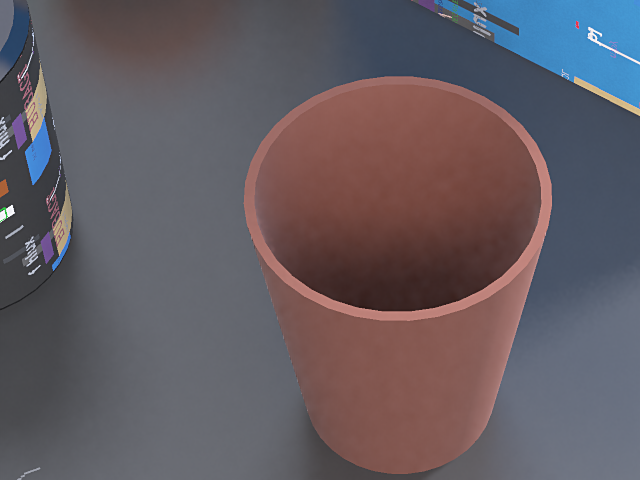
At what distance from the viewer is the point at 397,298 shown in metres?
0.686

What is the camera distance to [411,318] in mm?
569

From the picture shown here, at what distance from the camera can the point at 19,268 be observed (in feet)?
2.258

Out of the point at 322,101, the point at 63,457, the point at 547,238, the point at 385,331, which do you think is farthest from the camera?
the point at 547,238

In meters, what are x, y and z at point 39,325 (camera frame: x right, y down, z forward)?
(-0.093, 0.028, 0.699)

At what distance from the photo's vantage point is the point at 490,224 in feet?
2.099

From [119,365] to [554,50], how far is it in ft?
0.633

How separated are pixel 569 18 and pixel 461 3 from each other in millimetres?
49

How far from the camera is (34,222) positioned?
0.680 metres

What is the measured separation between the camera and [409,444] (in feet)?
2.103

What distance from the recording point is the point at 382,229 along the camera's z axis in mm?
662

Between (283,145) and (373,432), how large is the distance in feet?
0.304

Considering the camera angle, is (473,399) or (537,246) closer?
(537,246)

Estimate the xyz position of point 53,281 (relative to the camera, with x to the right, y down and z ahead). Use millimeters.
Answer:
(-90, 14, 710)

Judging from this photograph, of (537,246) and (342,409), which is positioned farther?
(342,409)

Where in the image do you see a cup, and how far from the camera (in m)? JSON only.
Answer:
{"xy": [398, 240], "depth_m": 0.666}

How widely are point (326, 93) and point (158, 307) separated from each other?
121 mm

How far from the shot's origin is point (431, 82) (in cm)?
61.8
